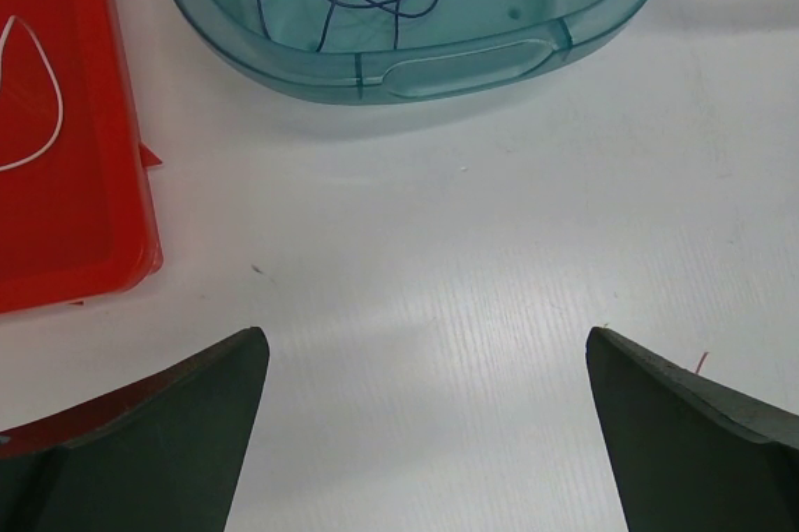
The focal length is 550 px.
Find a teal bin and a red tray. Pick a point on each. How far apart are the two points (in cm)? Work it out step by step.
Teal bin: pixel (521, 4), depth ≈ 34.7 cm
Red tray: pixel (69, 231), depth ≈ 29.4 cm
Gap across the image ≈ 29.5 cm
Depth gap = 34.7 - 29.4 = 5.3 cm
Distance = √(gap across the image² + depth gap²) = √(29.5² + 5.3²) = 30.0 cm
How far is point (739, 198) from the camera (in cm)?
35.3
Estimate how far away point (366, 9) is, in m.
0.332
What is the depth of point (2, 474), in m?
0.059
